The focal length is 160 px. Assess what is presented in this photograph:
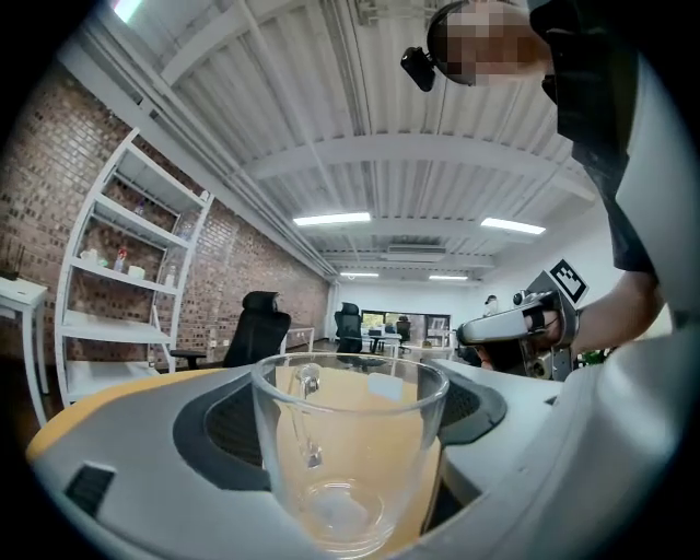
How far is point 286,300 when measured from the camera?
3.724 meters

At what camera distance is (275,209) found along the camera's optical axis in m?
2.430

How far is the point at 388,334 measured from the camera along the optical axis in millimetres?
2735

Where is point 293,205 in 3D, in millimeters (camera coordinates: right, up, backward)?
(-1074, 1388, -2949)

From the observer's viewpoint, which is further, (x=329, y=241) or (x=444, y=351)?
(x=444, y=351)

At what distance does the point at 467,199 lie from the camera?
7.296 ft

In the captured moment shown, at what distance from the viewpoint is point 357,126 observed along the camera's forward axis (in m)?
1.434

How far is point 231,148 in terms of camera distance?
1637 millimetres

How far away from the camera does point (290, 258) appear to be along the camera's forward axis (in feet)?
12.707

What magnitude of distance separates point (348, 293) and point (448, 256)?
3480mm

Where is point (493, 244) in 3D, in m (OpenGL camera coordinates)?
(3.623, 0.824, -3.357)

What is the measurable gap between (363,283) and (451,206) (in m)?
3.844

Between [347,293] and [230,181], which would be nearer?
[230,181]

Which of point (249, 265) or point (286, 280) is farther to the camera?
point (286, 280)

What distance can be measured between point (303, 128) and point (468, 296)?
6.735 meters

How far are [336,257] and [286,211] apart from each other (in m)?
2.162

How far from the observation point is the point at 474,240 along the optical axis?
3.365m
